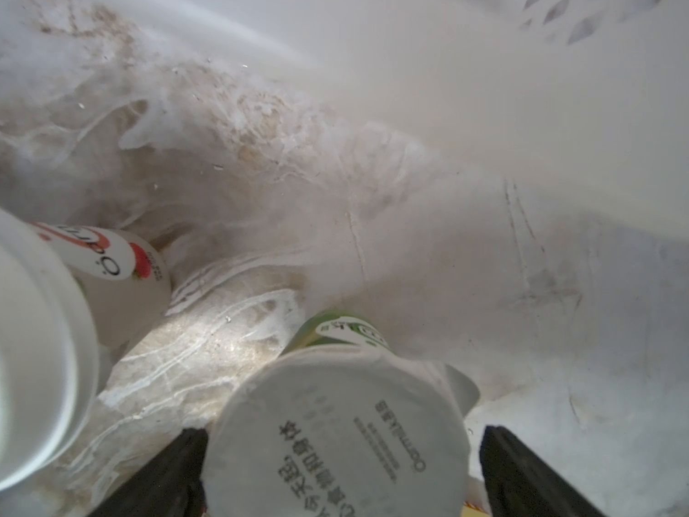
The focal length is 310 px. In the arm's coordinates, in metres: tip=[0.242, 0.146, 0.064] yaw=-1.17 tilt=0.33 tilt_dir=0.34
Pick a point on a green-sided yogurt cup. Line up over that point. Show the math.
Green-sided yogurt cup: at (331, 464)
Going straight down, the gripper lands at: (349, 444)
Offset right in the picture ≈ -0.005 m
Offset up in the picture ≈ 0.003 m
Picture right, in the arm's axes = (cos(yaw), sin(yaw)) = (cos(-1.17), sin(-1.17)) = (0.390, -0.921)
Picture up, in the arm's axes = (-sin(yaw), cos(yaw)) = (0.921, 0.390)
Move = offset right · picture right + offset up · picture up = -0.005 · (0.390, -0.921) + 0.003 · (0.921, 0.390) = (0.001, 0.006) m
Target = tip + move = (0.242, 0.146) + (0.001, 0.006) = (0.243, 0.152) m
Length of the move = √(0.001² + 0.006²) = 0.006 m
Lined up before moving (within 0.02 m)? 0.006 < 0.02, so yes
